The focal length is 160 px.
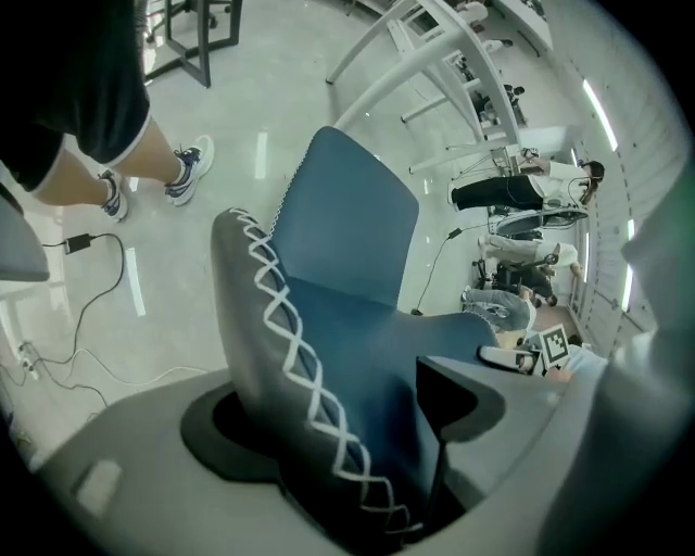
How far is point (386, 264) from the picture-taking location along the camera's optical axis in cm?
43.1

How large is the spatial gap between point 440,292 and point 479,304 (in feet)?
2.772

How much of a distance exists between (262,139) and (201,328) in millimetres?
845

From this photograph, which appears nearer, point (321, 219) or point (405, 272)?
point (321, 219)

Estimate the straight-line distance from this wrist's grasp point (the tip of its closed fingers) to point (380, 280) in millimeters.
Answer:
332

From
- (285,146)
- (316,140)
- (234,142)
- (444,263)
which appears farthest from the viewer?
(444,263)

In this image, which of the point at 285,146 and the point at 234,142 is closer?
the point at 234,142

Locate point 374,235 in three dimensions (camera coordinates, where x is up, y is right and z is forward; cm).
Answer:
(11.1, 6.6, 39.6)

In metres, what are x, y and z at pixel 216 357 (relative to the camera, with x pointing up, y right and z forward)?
(-0.334, -0.560, 0.557)

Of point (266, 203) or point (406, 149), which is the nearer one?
point (266, 203)

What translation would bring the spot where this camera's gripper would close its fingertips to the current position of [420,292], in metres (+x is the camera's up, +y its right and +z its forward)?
(-0.053, 0.606, 1.201)

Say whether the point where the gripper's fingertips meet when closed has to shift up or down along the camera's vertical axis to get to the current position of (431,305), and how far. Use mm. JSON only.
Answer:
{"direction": "down", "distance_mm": 191}

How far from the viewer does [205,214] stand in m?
0.491

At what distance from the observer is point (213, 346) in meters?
0.548

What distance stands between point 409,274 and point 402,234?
811 millimetres

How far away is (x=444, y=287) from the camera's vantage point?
1.568 metres

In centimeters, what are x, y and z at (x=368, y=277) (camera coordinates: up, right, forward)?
(0.6, 5.2, 40.5)

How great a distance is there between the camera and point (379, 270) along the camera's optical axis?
42.2 centimetres

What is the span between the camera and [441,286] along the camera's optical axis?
59.93 inches

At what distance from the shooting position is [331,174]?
0.317 meters

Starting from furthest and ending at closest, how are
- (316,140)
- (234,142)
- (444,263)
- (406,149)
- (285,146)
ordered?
(444,263)
(406,149)
(285,146)
(234,142)
(316,140)

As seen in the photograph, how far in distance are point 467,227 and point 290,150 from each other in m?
2.171

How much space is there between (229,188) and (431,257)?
4.827 ft

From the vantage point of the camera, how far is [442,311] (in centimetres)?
160.3

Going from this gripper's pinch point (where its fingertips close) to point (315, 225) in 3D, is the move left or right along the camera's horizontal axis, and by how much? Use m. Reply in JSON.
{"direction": "left", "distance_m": 0.072}

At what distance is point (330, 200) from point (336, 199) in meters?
0.014

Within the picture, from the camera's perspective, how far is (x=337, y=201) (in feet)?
1.092
